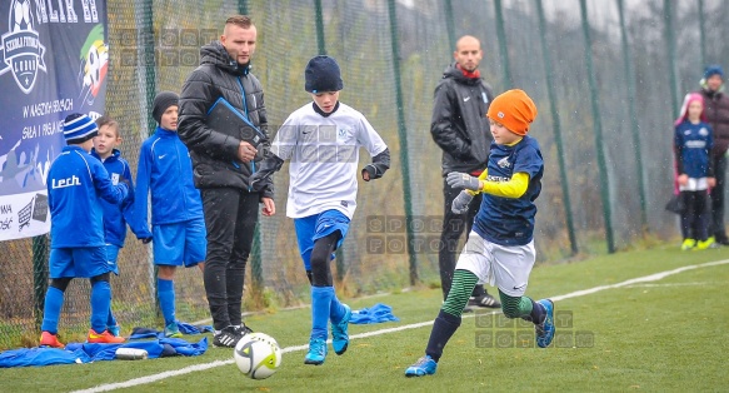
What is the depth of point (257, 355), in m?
13.148
